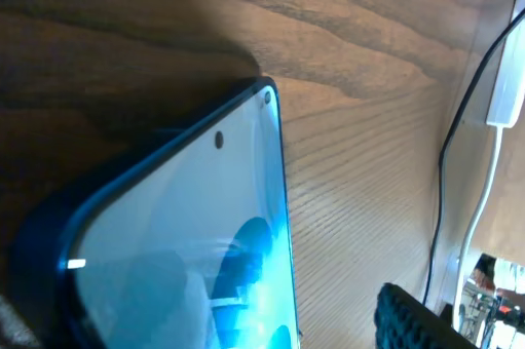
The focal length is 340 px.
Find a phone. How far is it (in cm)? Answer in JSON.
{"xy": [153, 270], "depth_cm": 6.4}
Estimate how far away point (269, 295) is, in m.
0.10
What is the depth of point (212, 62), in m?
0.08
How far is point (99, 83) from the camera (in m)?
0.06
